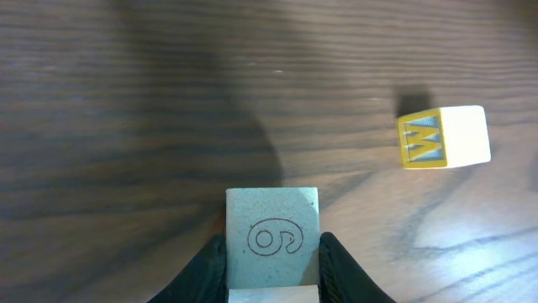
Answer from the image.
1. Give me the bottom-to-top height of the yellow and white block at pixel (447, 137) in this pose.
It's 3.1 centimetres tall.
